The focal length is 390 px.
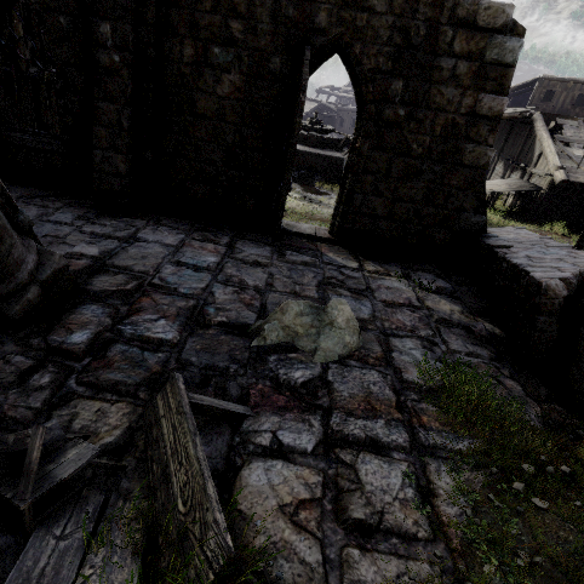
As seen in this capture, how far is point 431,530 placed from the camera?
3541 mm

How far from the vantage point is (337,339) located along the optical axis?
5510mm

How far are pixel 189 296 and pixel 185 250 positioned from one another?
1748 millimetres

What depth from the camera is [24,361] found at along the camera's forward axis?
13.5 ft

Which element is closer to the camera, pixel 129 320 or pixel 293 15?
pixel 129 320

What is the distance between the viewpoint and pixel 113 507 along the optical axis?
2.99m

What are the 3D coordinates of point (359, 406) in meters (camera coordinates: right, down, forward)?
(0.77, 1.34, 4.67)

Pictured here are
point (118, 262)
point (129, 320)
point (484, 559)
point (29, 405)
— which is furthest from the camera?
point (118, 262)

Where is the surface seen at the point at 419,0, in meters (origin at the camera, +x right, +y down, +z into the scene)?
(2.30, -5.32, 7.23)

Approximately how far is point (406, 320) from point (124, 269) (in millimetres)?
4816

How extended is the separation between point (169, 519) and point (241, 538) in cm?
57

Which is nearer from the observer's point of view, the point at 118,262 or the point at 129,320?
the point at 129,320

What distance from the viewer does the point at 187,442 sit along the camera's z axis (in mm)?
3129

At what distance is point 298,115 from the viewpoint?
719 cm

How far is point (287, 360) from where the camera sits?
5.11m

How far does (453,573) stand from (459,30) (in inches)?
332

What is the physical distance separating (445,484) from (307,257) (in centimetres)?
522

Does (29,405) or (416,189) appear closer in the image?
(29,405)

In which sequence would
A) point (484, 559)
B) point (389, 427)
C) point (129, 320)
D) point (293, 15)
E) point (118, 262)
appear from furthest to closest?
point (293, 15) → point (118, 262) → point (129, 320) → point (389, 427) → point (484, 559)

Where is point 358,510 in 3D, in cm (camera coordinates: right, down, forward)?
(57, 193, 353)

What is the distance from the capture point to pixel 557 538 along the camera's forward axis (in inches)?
142

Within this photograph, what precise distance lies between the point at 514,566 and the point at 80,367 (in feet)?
14.7

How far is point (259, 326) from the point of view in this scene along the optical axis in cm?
554
